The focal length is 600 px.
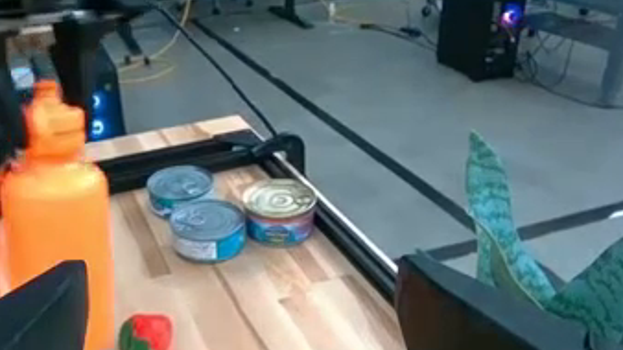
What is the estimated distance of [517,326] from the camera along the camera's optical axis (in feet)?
0.270

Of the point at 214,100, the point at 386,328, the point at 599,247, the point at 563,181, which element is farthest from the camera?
the point at 214,100

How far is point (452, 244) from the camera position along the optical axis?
7.402 feet

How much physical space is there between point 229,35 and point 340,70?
119.6 centimetres

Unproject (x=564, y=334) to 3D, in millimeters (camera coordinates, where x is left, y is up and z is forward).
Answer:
(-31, -20, 81)

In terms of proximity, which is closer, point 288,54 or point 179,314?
point 179,314

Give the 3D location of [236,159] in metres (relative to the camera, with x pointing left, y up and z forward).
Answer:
(0.109, 0.022, 0.855)

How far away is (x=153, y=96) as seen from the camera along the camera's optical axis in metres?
3.531

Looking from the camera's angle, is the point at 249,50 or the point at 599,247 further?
the point at 249,50

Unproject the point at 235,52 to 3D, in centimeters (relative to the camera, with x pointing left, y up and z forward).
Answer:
(56.6, 88.8, 435.8)

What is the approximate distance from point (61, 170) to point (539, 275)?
29.7 centimetres

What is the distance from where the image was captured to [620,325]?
13.30 inches

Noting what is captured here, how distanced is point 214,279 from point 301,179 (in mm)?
217

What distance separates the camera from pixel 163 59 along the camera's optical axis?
4.157 m

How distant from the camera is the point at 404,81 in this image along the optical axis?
12.358 feet

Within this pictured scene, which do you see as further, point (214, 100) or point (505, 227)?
point (214, 100)

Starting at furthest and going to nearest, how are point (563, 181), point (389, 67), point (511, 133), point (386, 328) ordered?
point (389, 67) > point (511, 133) > point (563, 181) > point (386, 328)

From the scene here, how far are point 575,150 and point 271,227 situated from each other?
2.587 meters

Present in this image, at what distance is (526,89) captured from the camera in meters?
3.637

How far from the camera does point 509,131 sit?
123.63 inches

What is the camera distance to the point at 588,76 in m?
3.686

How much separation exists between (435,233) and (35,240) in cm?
205.3

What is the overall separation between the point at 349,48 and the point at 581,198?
2187mm
